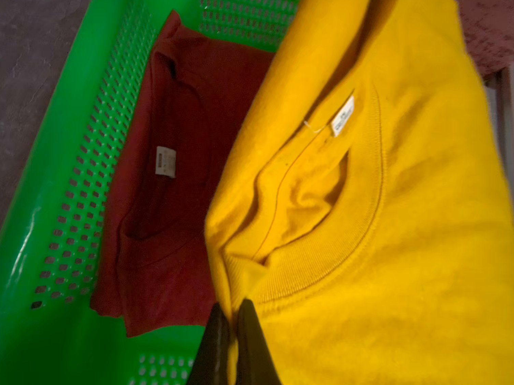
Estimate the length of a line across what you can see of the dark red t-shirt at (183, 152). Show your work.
Real span ≈ 28.0 cm
Opposite edges: (141, 333), (211, 39)
Apparent span = √((211 − 141)² + (333 − 39)²) = 302 px
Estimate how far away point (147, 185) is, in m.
0.195
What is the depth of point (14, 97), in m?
0.244
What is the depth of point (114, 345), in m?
0.166
